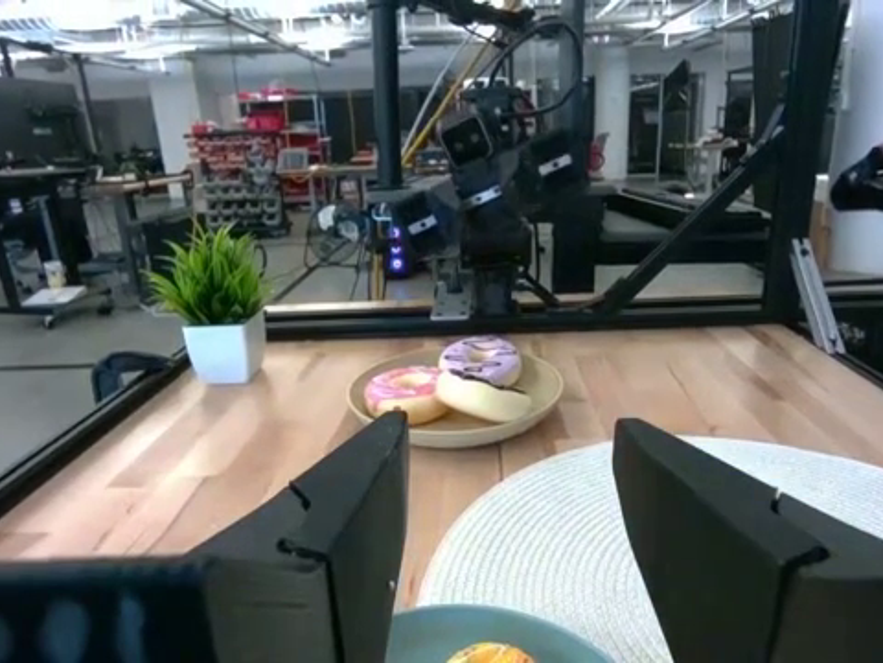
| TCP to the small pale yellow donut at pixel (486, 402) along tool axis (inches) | 12 |
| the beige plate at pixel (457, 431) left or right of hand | left |
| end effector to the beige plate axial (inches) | 12 |
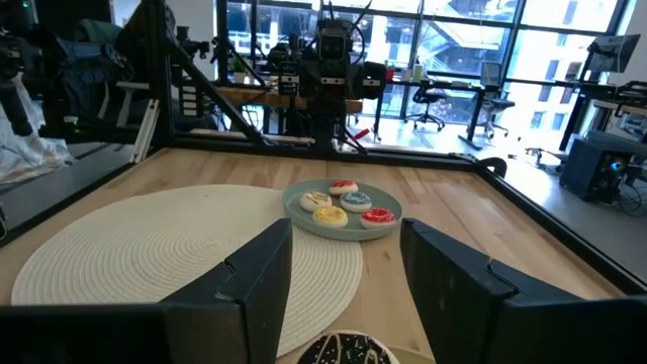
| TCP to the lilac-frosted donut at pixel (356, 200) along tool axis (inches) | 15 |
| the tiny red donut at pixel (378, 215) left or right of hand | right |
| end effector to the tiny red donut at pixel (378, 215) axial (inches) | 13 |
